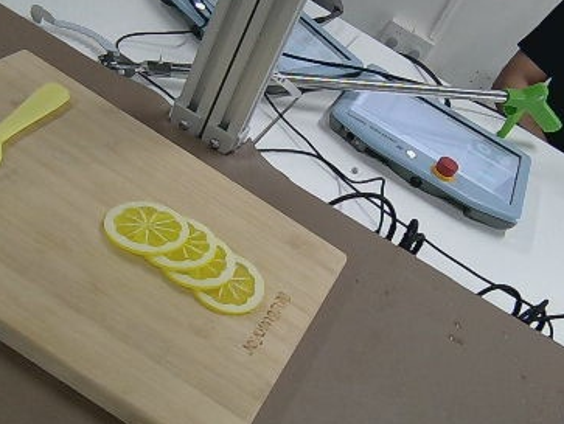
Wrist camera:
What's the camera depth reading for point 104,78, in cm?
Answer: 66.3 cm
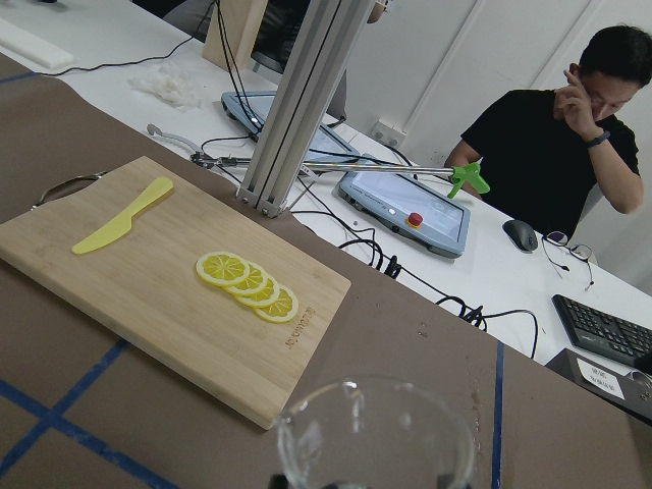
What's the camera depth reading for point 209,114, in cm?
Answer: 104.5 cm
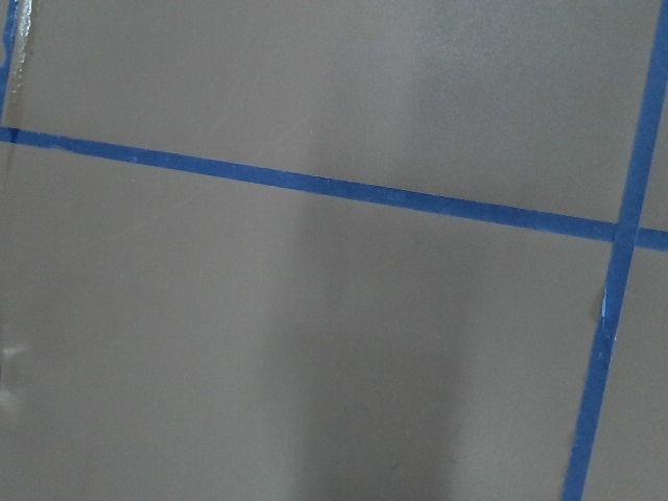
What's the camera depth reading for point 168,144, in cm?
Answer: 30.6 cm
